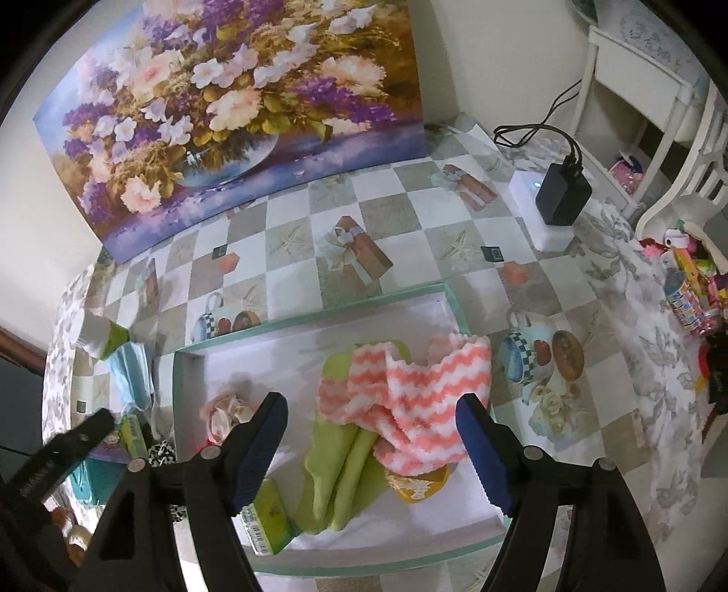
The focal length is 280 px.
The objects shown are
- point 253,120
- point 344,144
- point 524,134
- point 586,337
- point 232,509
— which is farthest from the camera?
point 524,134

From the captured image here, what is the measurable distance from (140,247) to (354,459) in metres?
0.495

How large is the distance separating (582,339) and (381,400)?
0.222 metres

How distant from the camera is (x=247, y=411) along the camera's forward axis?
0.224 metres

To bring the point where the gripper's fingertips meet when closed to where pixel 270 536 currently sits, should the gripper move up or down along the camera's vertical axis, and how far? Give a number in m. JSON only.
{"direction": "down", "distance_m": 0.132}

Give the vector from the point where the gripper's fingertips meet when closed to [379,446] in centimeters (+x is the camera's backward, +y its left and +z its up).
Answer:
(-7.0, -0.7, -5.9)

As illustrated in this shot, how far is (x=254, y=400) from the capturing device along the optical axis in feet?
0.816

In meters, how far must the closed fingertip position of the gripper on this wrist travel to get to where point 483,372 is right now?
0.098

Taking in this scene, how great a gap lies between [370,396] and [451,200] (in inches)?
9.95

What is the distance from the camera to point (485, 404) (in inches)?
7.14

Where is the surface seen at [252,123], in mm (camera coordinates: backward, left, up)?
(-273, 151, 256)

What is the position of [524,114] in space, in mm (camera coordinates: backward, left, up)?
(-349, -288, 380)

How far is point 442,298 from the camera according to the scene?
25.2 centimetres

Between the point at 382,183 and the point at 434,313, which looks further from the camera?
the point at 382,183

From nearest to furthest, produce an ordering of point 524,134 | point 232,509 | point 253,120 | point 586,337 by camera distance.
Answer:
1. point 232,509
2. point 586,337
3. point 253,120
4. point 524,134

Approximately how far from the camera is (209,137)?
271 mm

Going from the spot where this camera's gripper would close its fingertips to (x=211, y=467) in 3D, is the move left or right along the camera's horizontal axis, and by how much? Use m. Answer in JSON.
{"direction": "left", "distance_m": 0.046}

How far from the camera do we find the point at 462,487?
0.645 ft

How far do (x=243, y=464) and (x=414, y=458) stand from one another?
5.30 inches

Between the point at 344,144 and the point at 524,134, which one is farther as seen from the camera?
the point at 524,134

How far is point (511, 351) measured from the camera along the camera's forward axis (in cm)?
23.9

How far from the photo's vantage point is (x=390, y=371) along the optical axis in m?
0.194

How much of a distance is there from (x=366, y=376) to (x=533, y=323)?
17.4 centimetres

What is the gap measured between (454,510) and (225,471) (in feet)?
0.673

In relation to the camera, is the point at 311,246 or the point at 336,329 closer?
the point at 336,329

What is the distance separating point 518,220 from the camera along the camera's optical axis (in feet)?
0.964

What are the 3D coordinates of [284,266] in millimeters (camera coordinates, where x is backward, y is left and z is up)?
(-305, 96, 62)
